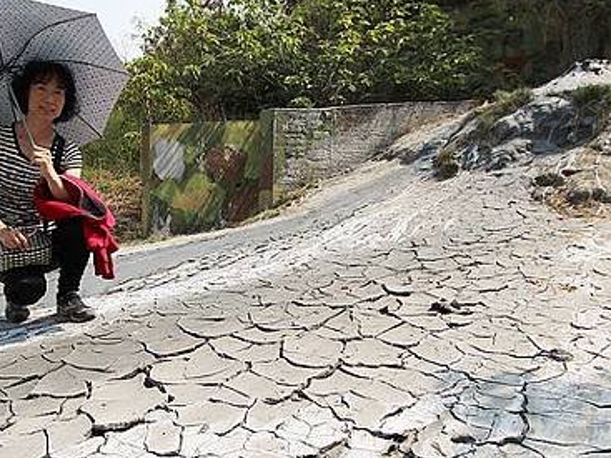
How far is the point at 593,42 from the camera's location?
10752 mm

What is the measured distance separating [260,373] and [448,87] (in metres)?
7.99

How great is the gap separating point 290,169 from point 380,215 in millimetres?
2820

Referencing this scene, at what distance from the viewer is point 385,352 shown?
231 centimetres

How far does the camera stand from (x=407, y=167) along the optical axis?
6.87m

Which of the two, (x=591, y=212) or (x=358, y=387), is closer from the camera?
(x=358, y=387)

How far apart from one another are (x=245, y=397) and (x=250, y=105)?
25.8ft

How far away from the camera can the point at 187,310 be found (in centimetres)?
283

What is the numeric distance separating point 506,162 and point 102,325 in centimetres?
402

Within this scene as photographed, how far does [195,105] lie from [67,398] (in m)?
8.25

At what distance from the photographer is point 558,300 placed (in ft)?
9.33

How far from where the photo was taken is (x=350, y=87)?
9.06m

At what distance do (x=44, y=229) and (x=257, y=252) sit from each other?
1.96m

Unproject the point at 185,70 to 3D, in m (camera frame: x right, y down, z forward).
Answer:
(-1.74, -2.28, 9.18)

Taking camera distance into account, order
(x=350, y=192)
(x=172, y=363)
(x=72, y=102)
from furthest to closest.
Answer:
(x=350, y=192) > (x=72, y=102) > (x=172, y=363)

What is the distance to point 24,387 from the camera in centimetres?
200

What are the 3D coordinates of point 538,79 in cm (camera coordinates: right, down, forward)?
(369, -238, 1069)

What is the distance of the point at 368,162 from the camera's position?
7810 mm

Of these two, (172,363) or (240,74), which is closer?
(172,363)

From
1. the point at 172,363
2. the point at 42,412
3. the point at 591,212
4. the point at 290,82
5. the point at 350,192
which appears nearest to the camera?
the point at 42,412

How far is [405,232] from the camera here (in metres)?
4.41

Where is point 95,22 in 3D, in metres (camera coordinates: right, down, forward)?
(-0.87, -0.86, 2.62)
